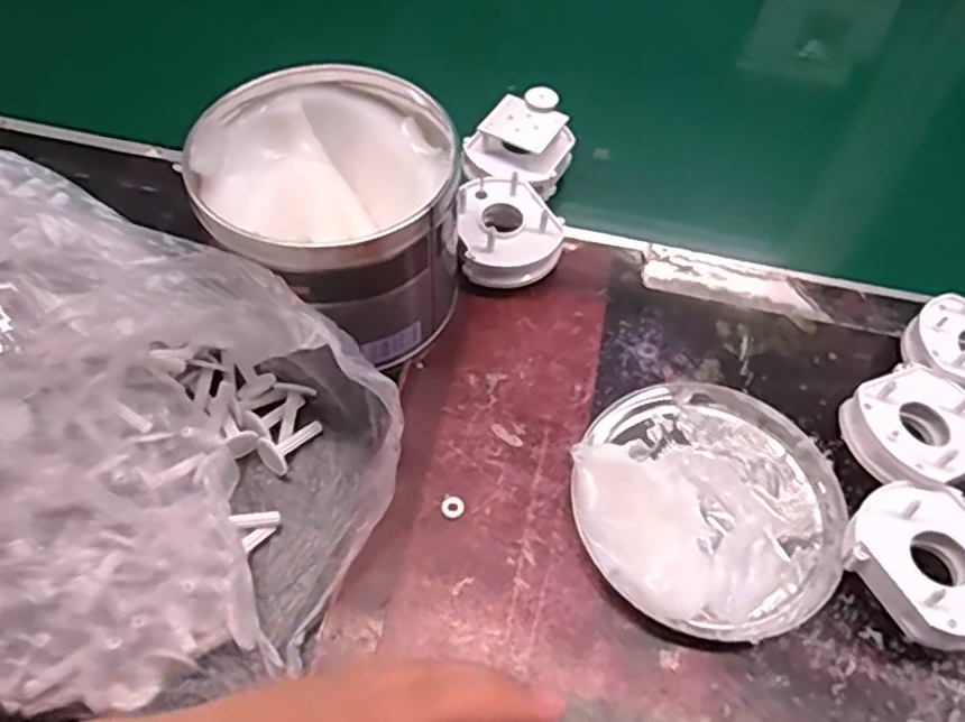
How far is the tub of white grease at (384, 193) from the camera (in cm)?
40.1
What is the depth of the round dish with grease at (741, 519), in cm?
36.5
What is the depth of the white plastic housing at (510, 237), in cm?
45.1
